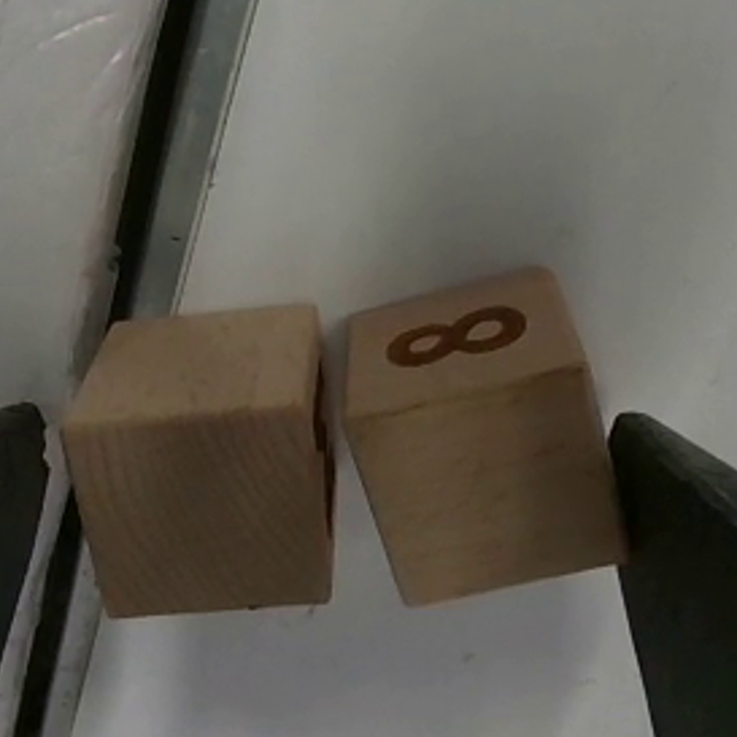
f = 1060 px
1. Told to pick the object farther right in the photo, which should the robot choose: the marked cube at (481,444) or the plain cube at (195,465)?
the marked cube
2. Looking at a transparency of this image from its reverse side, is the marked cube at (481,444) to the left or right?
left
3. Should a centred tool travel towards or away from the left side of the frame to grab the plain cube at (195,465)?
towards
